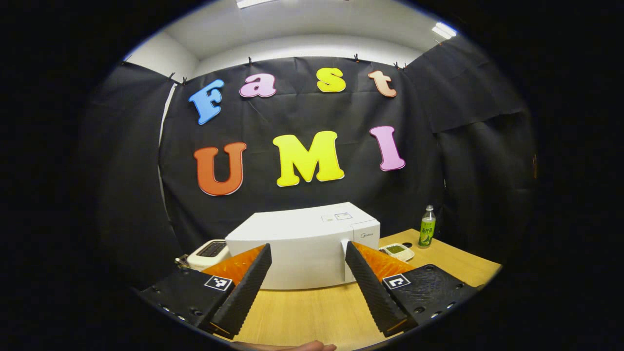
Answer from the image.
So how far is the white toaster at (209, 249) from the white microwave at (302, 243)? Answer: My estimate is 33.7 centimetres.
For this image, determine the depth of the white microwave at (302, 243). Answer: I'd say 32.7 centimetres.
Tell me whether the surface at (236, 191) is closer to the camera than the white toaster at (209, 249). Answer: nope
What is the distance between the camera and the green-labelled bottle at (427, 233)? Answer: It's 43.6 centimetres away.
